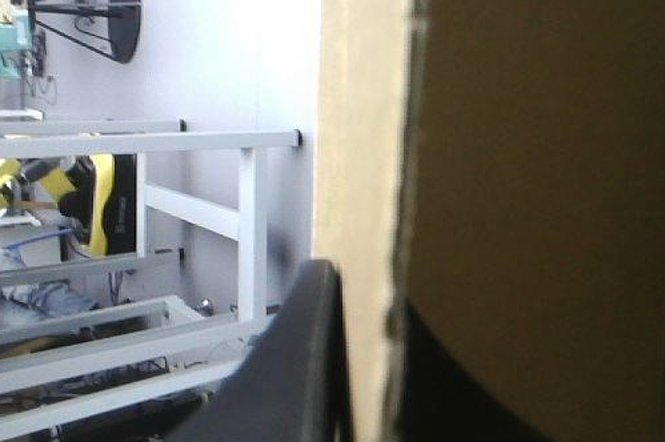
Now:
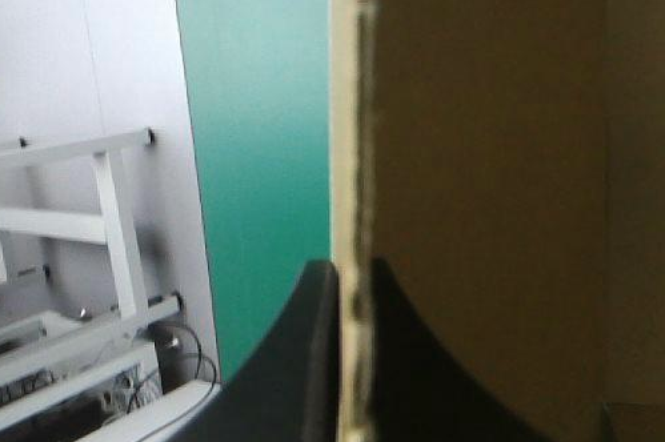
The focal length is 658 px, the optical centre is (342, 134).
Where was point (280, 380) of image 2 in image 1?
on the gripper
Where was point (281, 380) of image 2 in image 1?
on the gripper
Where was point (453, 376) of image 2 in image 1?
on the gripper
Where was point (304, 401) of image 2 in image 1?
on the gripper
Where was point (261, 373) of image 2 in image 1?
on the gripper
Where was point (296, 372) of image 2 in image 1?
on the gripper
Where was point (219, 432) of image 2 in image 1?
on the gripper
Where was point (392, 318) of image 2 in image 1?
on the gripper
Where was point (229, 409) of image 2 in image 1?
on the gripper
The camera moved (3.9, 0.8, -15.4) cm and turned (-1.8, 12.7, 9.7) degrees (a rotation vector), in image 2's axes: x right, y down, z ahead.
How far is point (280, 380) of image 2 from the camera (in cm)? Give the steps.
Match in image 1: it moves with the camera, so can't triangulate
Depth by eye: about 7.8 cm
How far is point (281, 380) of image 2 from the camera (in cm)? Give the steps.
Match in image 1: it moves with the camera, so can't triangulate
Depth by eye: about 7.8 cm
